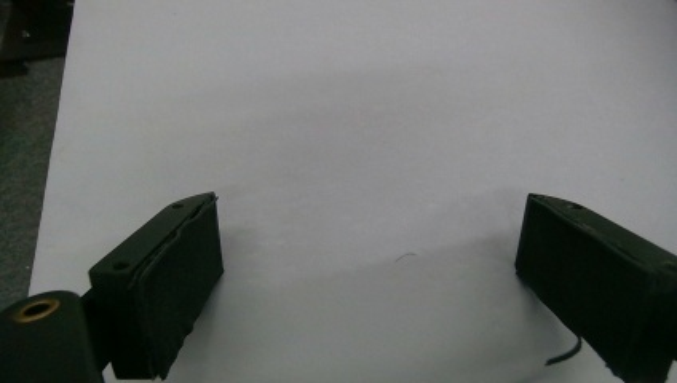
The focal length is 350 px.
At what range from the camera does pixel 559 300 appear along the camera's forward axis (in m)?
0.076

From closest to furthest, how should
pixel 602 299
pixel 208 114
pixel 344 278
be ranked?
pixel 602 299 → pixel 344 278 → pixel 208 114

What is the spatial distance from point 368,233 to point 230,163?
0.166 feet

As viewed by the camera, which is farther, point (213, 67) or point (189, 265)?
point (213, 67)

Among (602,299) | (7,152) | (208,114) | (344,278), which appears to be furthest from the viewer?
(7,152)

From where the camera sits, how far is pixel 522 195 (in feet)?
0.330

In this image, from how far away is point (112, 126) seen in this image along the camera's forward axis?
0.121 meters

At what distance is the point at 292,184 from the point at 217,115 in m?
0.039

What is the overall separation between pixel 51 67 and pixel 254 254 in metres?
1.083

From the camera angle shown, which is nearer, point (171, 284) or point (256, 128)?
point (171, 284)

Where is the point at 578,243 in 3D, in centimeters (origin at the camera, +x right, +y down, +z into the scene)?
(4.9, 1.0, 7.0)

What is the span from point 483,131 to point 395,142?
1.21 inches

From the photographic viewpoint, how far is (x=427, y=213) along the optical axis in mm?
107

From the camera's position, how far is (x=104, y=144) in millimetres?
118

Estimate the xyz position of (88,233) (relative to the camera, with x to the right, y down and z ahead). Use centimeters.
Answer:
(-7.6, 1.3, 10.5)

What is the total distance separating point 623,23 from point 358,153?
12.3 centimetres

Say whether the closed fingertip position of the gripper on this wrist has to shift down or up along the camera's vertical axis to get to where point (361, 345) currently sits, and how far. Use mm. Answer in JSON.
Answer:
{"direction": "down", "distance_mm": 34}

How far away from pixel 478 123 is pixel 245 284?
0.303 feet

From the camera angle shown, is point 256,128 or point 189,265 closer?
point 189,265

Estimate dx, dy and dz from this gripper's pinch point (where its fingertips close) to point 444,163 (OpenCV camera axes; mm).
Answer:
(25, -17, 0)

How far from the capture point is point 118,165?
0.378ft

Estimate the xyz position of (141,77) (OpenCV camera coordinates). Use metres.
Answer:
(-0.074, -0.043, 0.130)

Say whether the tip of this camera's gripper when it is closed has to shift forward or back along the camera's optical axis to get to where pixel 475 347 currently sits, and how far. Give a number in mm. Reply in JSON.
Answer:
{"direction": "back", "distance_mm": 22}

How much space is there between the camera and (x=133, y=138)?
0.391 ft

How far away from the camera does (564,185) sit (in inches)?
4.00

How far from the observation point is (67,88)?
0.421 feet

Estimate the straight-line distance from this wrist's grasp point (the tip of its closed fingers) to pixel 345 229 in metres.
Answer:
0.012
